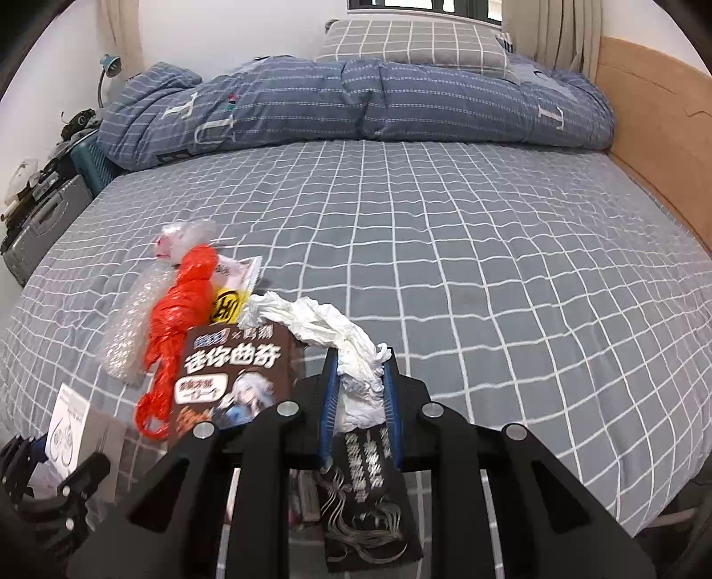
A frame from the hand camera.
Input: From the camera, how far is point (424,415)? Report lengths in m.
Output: 0.072 metres.
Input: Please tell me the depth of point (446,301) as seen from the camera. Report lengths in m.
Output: 0.261 metres.
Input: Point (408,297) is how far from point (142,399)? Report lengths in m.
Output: 0.278 metres.
